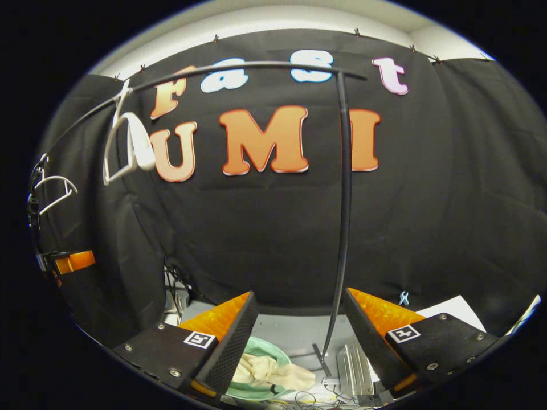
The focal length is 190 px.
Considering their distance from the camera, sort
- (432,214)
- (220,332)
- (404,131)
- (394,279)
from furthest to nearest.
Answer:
1. (394,279)
2. (432,214)
3. (404,131)
4. (220,332)

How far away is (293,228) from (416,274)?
40.37 inches

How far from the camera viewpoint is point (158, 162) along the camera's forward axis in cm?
78.5

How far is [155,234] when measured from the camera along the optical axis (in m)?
0.897

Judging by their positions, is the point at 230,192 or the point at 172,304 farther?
the point at 172,304

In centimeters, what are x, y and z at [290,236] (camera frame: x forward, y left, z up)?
(87.4, -8.4, -17.2)

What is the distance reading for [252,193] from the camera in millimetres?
813

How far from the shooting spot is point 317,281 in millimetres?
965

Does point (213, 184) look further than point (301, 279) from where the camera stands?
No

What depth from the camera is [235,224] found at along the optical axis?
0.865 meters

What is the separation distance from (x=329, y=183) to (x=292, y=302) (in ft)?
2.862

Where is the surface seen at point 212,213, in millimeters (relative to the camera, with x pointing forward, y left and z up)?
(851, 299, -44)

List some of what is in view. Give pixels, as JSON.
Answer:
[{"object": "black rail", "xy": [247, 65]}, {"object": "clothes", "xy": [270, 372]}]

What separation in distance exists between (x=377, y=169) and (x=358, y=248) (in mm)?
486

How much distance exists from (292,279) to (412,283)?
0.953 meters

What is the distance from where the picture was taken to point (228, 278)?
3.208ft

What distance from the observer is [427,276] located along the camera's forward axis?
0.912 m

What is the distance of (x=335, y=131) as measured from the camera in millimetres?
702
